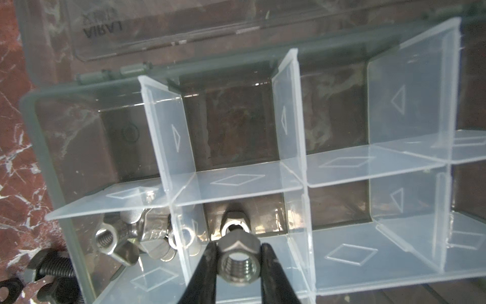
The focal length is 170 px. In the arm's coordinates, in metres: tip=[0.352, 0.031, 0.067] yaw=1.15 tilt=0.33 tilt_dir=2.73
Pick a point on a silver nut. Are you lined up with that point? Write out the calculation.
Silver nut: at (238, 266)
Spot straight below the gripper: (238, 250)
Offset right in the image ≈ 0.000 m
Offset up in the image ≈ -0.003 m
Image right, in the arm's axes = (cos(yaw), sin(yaw)) = (cos(1.15), sin(1.15)) = (0.408, 0.913)
Image up, in the arm's axes = (-sin(yaw), cos(yaw)) = (-0.913, 0.408)
Move = offset right × image right + offset up × image up = 0.000 × (0.408, 0.913) + (-0.003) × (-0.913, 0.408) = (0.003, -0.001) m
New position = tip + move = (0.352, 0.031) + (0.003, -0.001) = (0.355, 0.030) m
Distance to move = √(0.003² + (-0.001)²) = 0.003 m
Lined up (within 0.02 m)? 0.003 < 0.02, so yes
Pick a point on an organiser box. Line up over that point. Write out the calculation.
Organiser box: at (39, 137)
Spot straight below the gripper: (238, 250)
Offset right in the image ≈ -0.117 m
Offset up in the image ≈ 0.057 m
Image right, in the arm's axes = (cos(yaw), sin(yaw)) = (cos(1.15), sin(1.15)) = (0.408, 0.913)
Image up, in the arm's axes = (-sin(yaw), cos(yaw)) = (-0.913, 0.408)
Move = offset right × image right + offset up × image up = -0.117 × (0.408, 0.913) + 0.057 × (-0.913, 0.408) = (-0.100, -0.084) m
New position = tip + move = (0.352, 0.031) + (-0.100, -0.084) = (0.252, -0.053) m
Distance to move = √((-0.100)² + (-0.084)²) = 0.131 m
Already lined up (within 0.02 m)? 0.131 ≥ 0.02, so no
